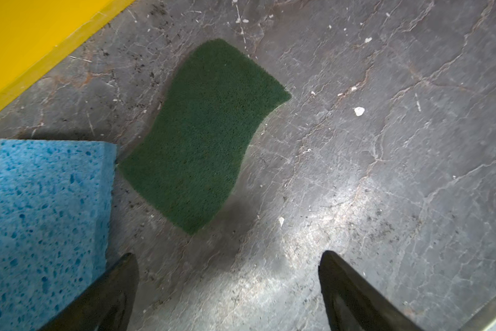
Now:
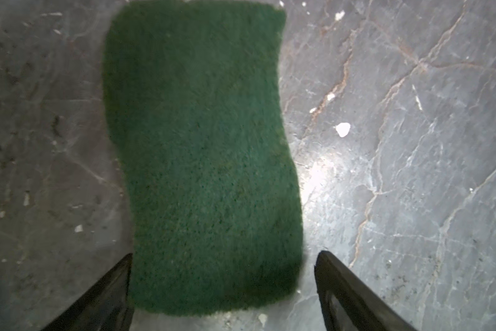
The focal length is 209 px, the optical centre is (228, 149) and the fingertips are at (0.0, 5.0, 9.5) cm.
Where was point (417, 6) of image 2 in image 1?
[426, 43]
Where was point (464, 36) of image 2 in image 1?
[460, 68]
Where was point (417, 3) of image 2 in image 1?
[426, 41]
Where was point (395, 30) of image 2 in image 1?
[407, 55]
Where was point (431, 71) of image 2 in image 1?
[431, 87]
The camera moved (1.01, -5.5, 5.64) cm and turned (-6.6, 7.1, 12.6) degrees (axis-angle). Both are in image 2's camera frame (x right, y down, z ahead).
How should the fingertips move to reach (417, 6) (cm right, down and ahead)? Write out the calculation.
In image 1: (426, 43)
Lens distortion: small
Corrected for the turn = (426, 43) rotated by (6.6, -7.1, -12.6) degrees = (366, -15)
Disparity in x = 366 - 417 = -51 px
Pixels from centre = 366 - 228 = 138 px
Depth = (focal length * move right - pixels from centre * move ahead) / disparity = (209 * 1.01 - 138 * 5.64) / (-51) = (211.09 - 778.32) / (-51) = -567.23 / (-51) = 11.1 cm
Right of the camera ≈ 10.1 cm
Down from the camera ≈ -7.1 cm
From the fingertips = (right, down, depth) - fingertips = (10.1, -7.1, 11.1) - (0.0, 5.0, 9.5) = (10.1, -12.1, 1.6) cm
Between the fingers? no
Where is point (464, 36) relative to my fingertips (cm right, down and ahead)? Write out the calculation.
In image 1: (460, 68)
Lens distortion: small
Corrected for the turn = (460, 68) rotated by (6.6, -7.1, -12.6) degrees = (398, 6)
Disparity in x = 398 - 464 = -66 px
Pixels from centre = 398 - 228 = 170 px
Depth = (focal length * move right - pixels from centre * move ahead) / disparity = (209 * 1.01 - 170 * 5.64) / (-66) = (211.09 - 958.8) / (-66) = -747.71 / (-66) = 11.3 cm
Right of the camera ≈ 12.8 cm
Down from the camera ≈ -5.7 cm
From the fingertips = (right, down, depth) - fingertips = (12.8, -5.7, 11.3) - (0.0, 5.0, 9.5) = (12.8, -10.7, 1.8) cm
Between the fingers? no
